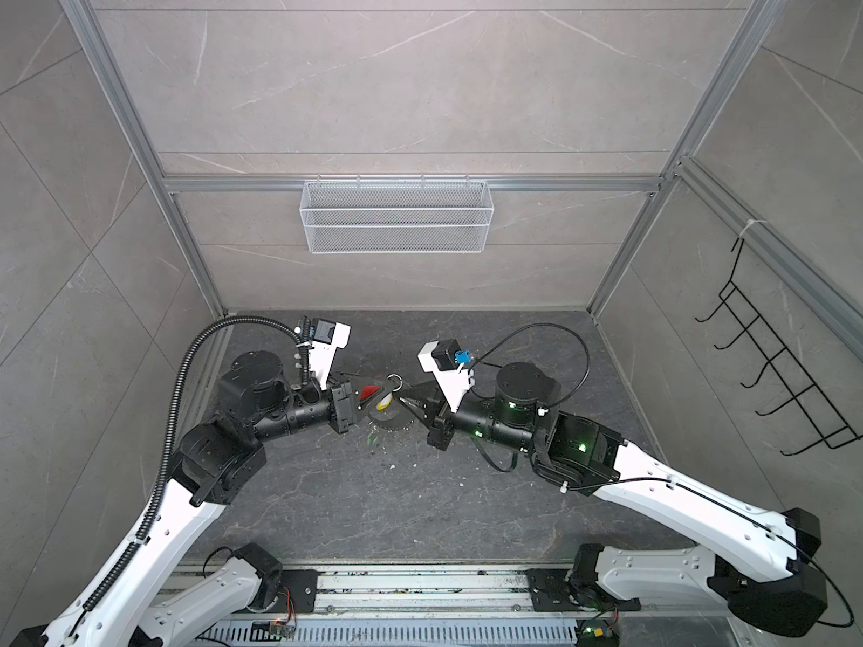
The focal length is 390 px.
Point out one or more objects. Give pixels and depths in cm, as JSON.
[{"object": "black wire hook rack", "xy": [805, 393], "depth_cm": 64.4}, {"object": "white wire mesh basket", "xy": [420, 221], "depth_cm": 90.0}, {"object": "aluminium frame profiles", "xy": [809, 260], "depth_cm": 64.0}]
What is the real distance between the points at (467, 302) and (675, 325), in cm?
54.9
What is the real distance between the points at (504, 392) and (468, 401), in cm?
9.1
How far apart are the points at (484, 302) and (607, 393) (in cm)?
44.3
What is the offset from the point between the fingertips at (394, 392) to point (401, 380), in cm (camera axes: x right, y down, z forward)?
1.1, -1.9, -2.2
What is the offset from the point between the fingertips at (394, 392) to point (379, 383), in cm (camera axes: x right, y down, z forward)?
-2.1, -1.7, -3.7
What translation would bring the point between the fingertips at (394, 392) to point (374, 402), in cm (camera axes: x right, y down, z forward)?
-2.8, 1.0, -3.9
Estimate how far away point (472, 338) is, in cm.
116.3
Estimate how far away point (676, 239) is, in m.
0.935
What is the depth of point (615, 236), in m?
1.071
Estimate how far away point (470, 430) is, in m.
0.519
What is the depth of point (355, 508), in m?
0.856
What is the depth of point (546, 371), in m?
1.090
